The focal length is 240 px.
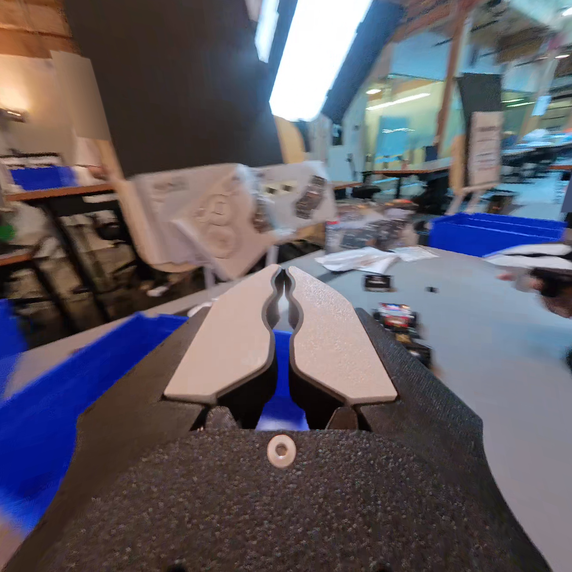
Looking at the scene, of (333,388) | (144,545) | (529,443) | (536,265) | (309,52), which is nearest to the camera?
(144,545)

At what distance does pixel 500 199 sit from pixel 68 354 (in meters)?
1.512

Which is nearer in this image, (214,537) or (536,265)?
(214,537)

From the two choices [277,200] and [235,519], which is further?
[277,200]

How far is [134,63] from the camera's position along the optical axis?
1.130 ft

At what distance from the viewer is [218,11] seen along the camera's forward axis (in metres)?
0.398

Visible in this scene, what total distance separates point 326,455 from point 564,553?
0.987 feet

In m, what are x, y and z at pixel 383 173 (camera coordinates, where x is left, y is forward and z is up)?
(-1.317, 3.230, 1.514)

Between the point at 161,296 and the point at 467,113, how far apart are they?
234.1 centimetres

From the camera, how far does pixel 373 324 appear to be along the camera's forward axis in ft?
0.286

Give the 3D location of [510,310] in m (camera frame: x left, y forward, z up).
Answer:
(-0.423, 0.452, -0.046)

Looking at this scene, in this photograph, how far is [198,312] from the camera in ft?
0.298

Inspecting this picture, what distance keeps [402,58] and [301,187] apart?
22.245 ft

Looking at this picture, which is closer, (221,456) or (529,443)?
(221,456)

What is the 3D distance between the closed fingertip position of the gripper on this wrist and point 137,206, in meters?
0.311

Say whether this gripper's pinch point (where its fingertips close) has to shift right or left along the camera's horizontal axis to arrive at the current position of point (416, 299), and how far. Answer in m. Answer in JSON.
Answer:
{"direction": "right", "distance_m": 0.280}

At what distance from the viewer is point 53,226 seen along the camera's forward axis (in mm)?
1424

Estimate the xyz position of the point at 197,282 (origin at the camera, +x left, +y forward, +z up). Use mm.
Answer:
(868, 2359, 31)

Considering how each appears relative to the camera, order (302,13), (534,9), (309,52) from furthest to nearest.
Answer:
(534,9) > (309,52) > (302,13)

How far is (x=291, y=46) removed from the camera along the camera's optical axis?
17.54 inches

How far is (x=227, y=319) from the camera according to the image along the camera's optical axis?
3.46 inches

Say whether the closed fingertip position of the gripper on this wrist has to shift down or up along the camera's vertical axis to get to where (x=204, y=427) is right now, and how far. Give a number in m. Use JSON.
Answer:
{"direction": "down", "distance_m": 0.044}

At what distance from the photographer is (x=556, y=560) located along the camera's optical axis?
18.2cm

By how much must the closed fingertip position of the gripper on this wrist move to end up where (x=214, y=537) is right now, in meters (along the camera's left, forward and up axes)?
(0.010, -0.105, -0.050)

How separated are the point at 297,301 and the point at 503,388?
1.226ft

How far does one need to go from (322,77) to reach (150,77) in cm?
38.4

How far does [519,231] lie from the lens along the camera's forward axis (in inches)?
31.79
